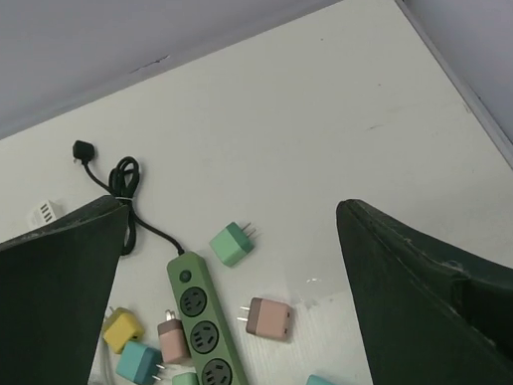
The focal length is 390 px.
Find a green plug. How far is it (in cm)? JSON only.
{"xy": [232, 244], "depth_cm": 51.3}
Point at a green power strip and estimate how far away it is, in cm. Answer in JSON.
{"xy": [214, 353], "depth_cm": 44.9}
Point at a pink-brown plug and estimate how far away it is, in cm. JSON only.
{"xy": [269, 318], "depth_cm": 45.4}
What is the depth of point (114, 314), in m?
0.518
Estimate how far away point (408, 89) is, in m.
0.572
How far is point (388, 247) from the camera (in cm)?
9.9
